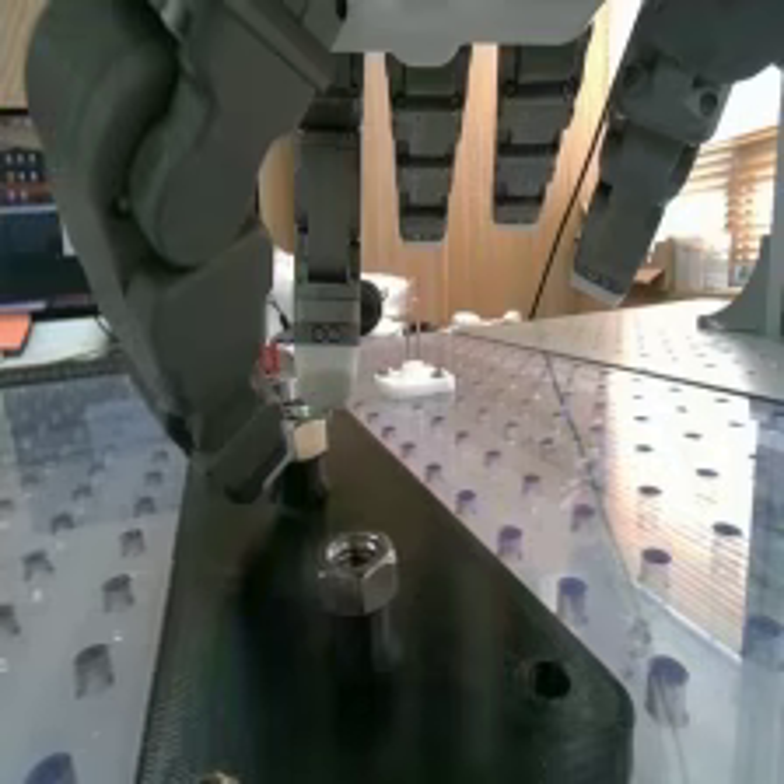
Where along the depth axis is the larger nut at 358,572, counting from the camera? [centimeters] 7.5
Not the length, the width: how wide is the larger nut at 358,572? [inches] 0.5
